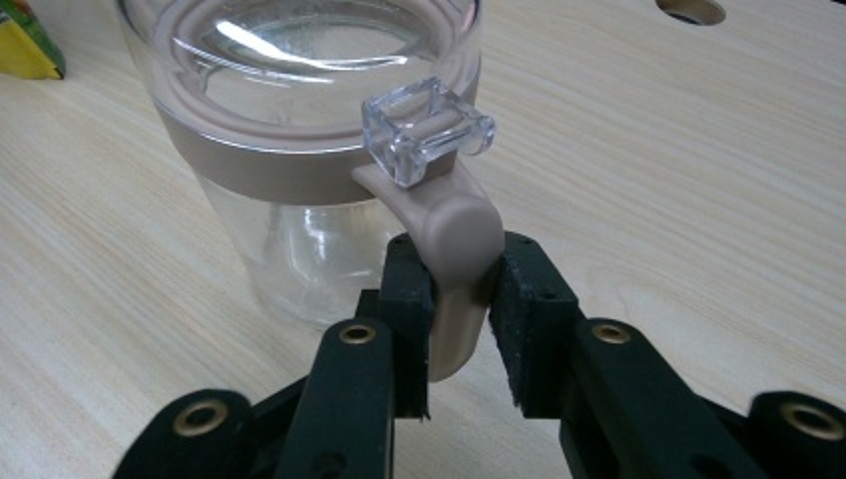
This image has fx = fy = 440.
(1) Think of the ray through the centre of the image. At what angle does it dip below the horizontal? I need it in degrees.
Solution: 56
